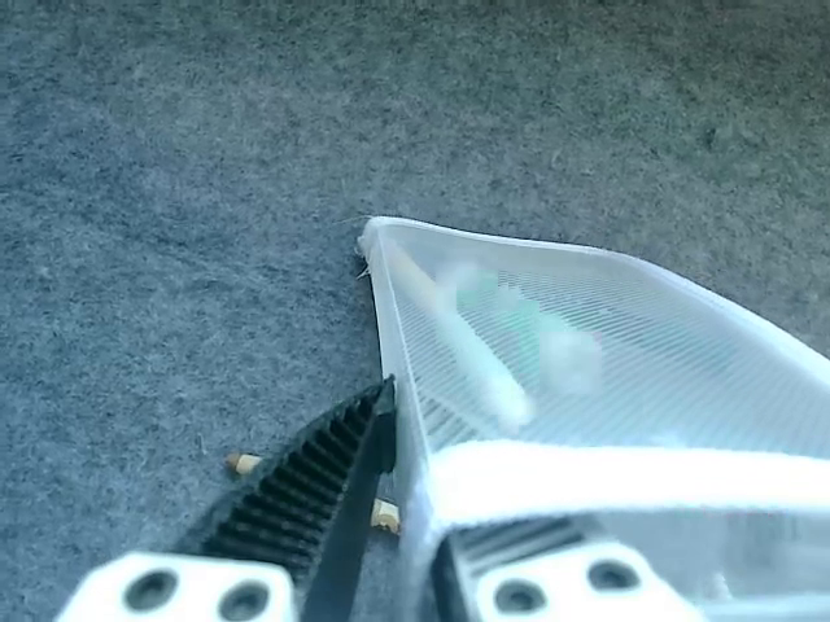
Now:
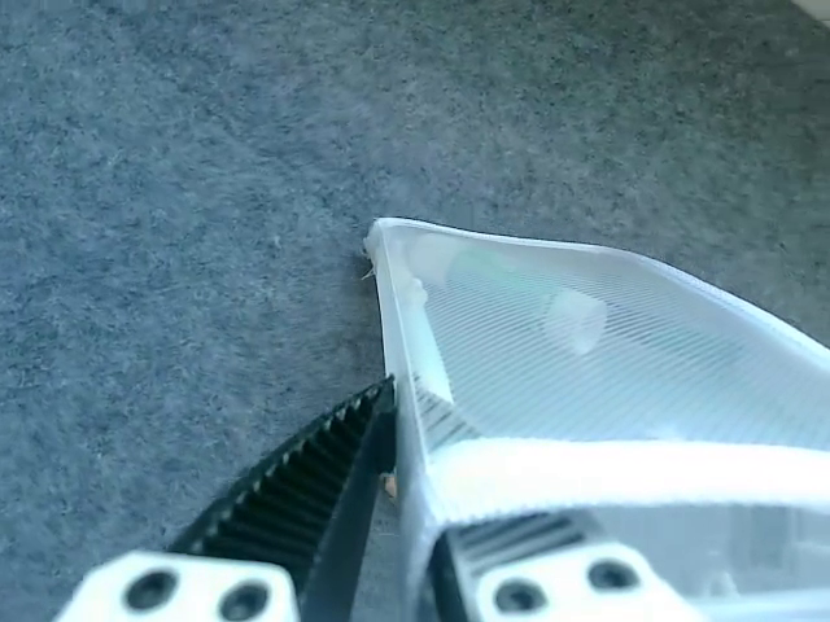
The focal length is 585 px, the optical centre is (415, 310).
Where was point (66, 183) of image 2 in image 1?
out of view
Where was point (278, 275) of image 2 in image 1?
[59, 306]
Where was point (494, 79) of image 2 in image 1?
[228, 36]
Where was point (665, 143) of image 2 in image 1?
[420, 46]
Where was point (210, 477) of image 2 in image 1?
[53, 530]
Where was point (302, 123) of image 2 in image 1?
[38, 144]
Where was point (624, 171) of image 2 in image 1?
[387, 87]
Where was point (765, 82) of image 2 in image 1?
out of view
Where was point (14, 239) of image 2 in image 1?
out of view
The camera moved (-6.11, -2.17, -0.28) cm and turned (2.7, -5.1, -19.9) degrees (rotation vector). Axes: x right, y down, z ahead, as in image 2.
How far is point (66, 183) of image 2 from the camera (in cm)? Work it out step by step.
Same point in image 1: out of view, so can't triangulate
Depth by eye ≈ 27.3 cm
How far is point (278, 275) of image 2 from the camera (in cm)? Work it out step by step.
Same point in image 1: (59, 306)
Lens distortion: small
Corrected for the turn = (59, 306) rotated by (-2.7, 5.1, 19.9) degrees = (144, 226)
Disparity in x = 144 − 278 = -134 px
Pixels from centre = 144 − 415 = -271 px
Depth = (focal length × move right − pixels from centre × move ahead) ÷ disparity = (585 × (-6.11) − (-271) × (-0.28)) ÷ (-134) = (-3574.35 − 75.88) ÷ (-134) = -3650.23 ÷ (-134) = 27.2 cm
